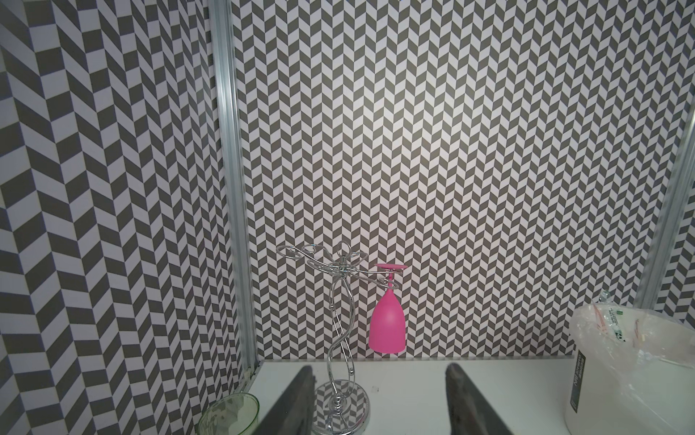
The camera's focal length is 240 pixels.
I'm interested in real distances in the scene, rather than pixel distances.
Can you estimate how far point <258, 119> is from point <487, 24>?
about 55.7 centimetres
Judging from the image, how far is point <279, 342> from point <505, 416>?
about 59.4 centimetres
What depth does the camera see point <524, 300> at?
about 70.7 centimetres
is the camera less than 24 centimetres away from point <290, 46>
Return a boolean.
false
